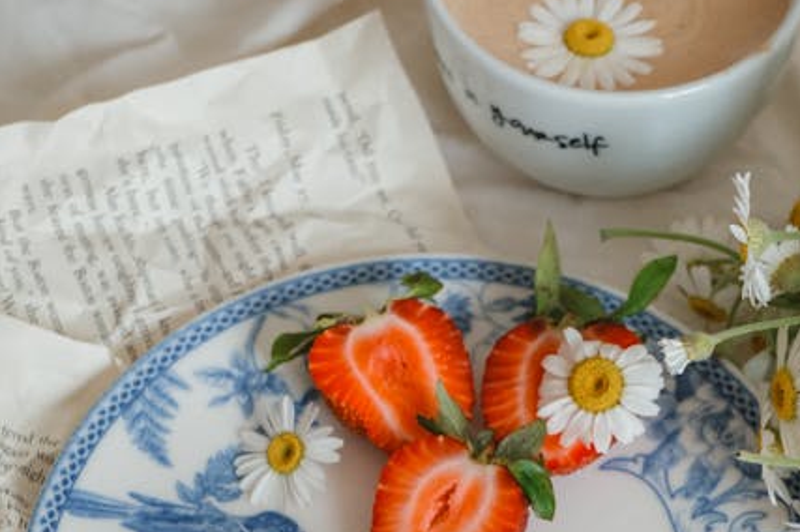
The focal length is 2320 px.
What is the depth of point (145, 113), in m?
0.552
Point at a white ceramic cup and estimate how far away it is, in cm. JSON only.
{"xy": [561, 111], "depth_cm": 50.2}
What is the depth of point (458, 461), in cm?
47.4
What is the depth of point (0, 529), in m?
0.493
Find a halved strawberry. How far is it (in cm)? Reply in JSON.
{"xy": [546, 341], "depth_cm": 49.5}
